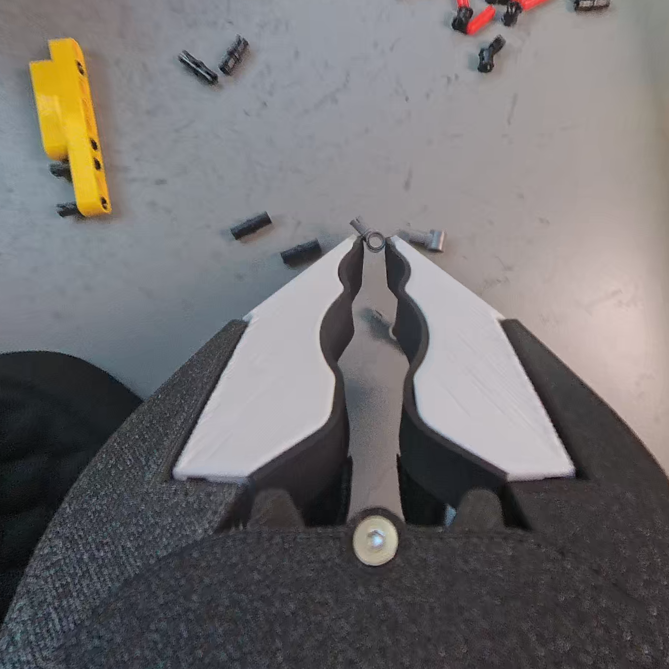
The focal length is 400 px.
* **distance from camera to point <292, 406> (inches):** 3.1
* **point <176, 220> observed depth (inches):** 6.5
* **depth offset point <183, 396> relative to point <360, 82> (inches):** -3.2
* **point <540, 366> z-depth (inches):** 3.1
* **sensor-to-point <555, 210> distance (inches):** 6.4
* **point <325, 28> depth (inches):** 6.3
